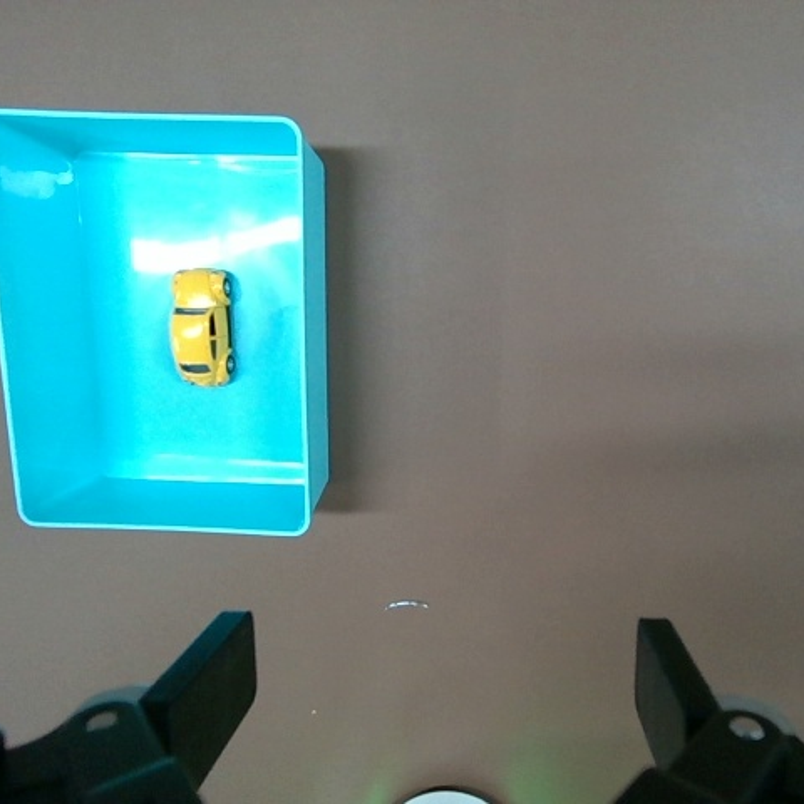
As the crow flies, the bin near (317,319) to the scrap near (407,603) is 30 cm.
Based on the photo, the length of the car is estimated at 10 cm.
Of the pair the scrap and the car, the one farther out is the scrap.
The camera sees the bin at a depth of 55 cm.
